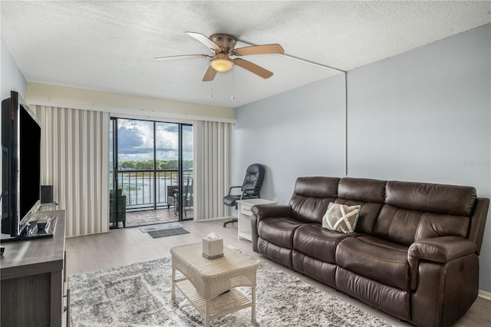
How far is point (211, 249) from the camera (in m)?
2.252
